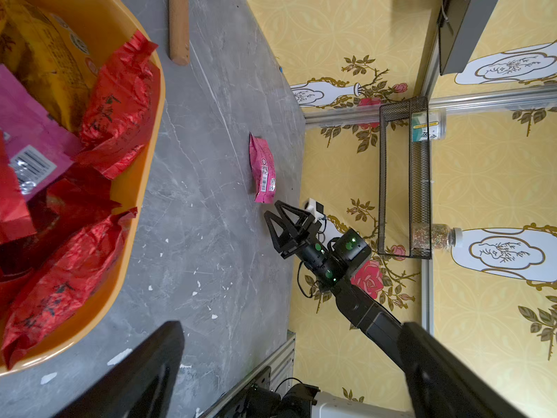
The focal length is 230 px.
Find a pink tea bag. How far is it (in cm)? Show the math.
Position in the image: (263, 170)
Endpoints: (259, 137), (267, 203)
Apparent size = √((267 − 259)² + (203 − 137)²) = 66 px
True size ≈ 13.7 cm
Depth = focal length × true size / apparent size = 230 × 13.7 / 66 = 47.7 cm
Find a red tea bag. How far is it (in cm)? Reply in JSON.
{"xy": [66, 280], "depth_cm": 13.8}
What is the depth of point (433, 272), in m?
0.698
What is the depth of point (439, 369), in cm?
7.0
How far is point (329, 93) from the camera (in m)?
0.783
